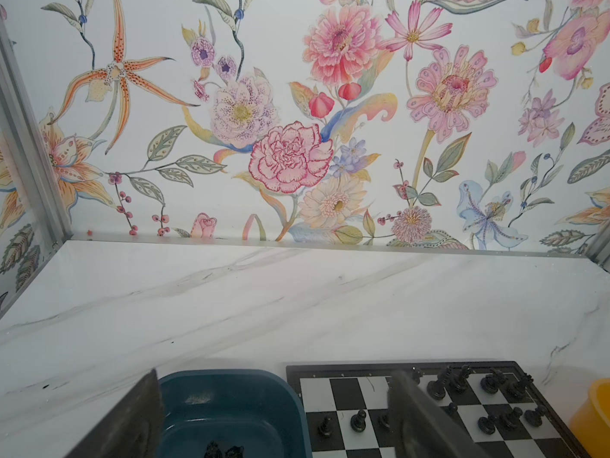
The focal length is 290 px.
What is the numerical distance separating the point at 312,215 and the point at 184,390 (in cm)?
40.0

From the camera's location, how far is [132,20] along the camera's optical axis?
395 mm

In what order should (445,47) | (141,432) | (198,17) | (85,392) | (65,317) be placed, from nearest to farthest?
(141,432), (85,392), (65,317), (198,17), (445,47)

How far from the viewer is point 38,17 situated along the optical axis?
1.212 feet

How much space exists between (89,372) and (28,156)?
0.352m

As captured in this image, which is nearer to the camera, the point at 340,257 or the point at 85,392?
the point at 85,392

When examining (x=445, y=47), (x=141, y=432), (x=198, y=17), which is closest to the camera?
(x=141, y=432)

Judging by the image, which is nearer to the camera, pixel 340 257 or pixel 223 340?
pixel 223 340

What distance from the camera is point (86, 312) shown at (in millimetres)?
390

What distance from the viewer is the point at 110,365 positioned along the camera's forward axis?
340 millimetres

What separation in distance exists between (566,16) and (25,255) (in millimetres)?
975

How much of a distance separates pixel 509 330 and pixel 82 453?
592 millimetres

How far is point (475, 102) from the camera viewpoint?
55.9 centimetres

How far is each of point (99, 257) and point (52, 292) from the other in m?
0.087

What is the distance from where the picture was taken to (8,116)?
395 millimetres

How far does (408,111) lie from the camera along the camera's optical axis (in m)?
0.545

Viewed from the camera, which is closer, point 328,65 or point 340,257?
point 328,65

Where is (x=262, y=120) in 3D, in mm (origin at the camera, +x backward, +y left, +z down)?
(-505, 78, -179)

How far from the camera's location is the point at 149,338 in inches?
14.84

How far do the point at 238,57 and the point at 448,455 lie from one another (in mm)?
505

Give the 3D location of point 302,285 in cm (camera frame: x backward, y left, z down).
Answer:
(-50.7, 0.7, 9.1)

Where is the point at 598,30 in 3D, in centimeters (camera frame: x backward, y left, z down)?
(-52.0, -47.3, -30.2)

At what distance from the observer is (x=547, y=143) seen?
622mm
